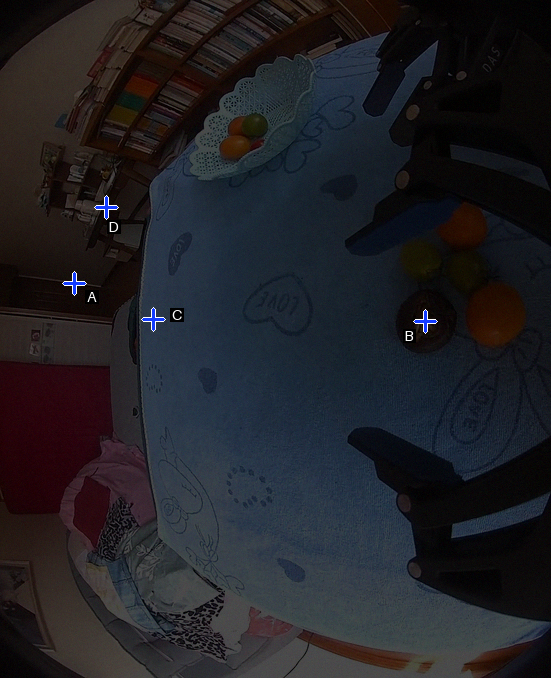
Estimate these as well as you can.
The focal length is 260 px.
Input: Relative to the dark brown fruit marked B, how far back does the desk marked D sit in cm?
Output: 132.7 cm
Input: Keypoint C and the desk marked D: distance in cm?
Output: 181.9 cm
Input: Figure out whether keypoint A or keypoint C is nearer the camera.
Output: Keypoint C
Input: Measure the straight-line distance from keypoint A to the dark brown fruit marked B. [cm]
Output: 581.8 cm
